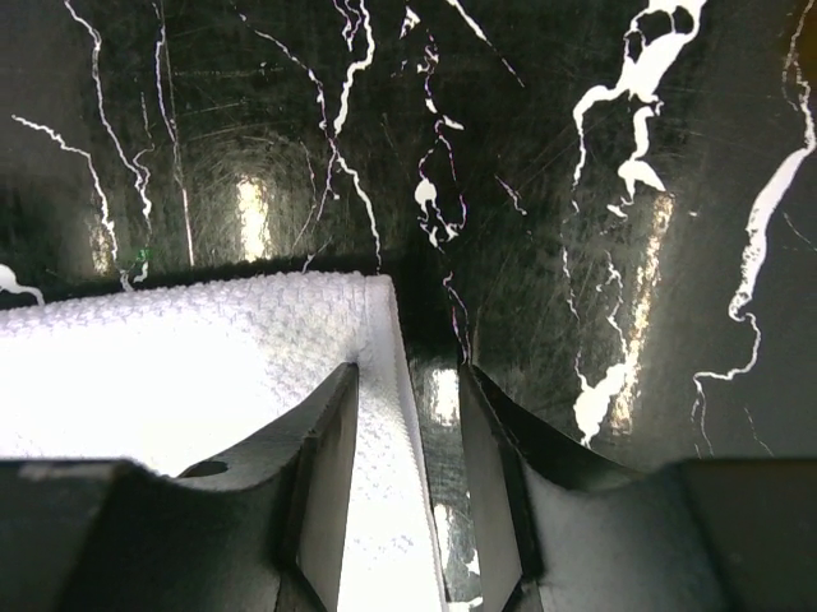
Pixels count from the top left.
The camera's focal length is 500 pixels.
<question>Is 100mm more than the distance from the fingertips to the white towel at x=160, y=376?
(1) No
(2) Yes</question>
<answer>(2) Yes</answer>
